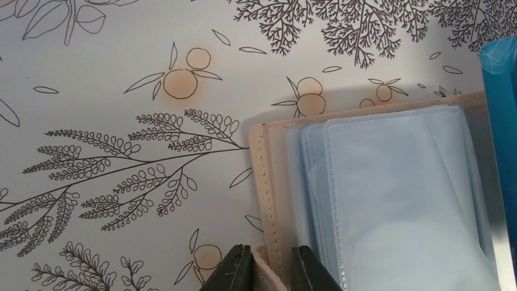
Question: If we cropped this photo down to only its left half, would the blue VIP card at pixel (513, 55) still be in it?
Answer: no

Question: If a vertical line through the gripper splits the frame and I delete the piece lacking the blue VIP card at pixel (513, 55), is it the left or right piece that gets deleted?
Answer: left

